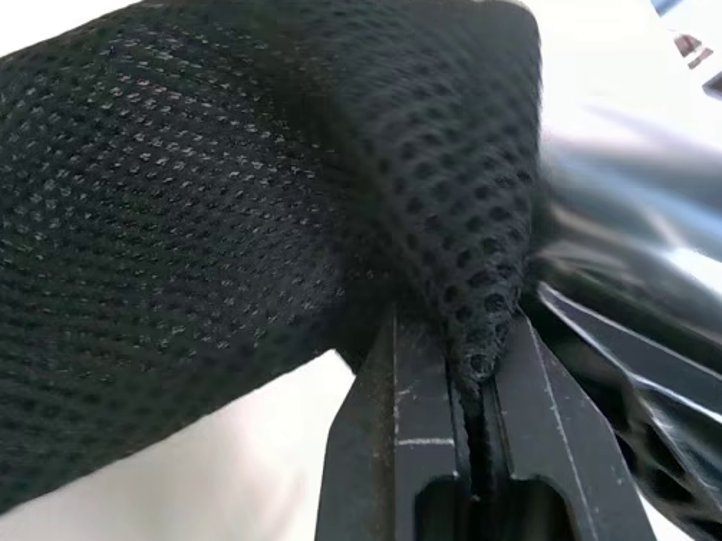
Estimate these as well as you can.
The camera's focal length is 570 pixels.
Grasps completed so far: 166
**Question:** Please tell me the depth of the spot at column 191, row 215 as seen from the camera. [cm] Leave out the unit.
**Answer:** 9.2

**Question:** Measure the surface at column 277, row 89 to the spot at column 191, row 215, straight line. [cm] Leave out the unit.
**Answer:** 2.5

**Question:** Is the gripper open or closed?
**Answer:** The gripper is closed, pinching what it holds.

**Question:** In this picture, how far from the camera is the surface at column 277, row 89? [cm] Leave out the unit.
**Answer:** 9.2

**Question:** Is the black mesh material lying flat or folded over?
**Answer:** folded over

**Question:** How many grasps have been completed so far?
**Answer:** So far, 166 grasps have been completed.

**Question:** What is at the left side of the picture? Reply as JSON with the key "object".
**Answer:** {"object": "black mesh fabric"}

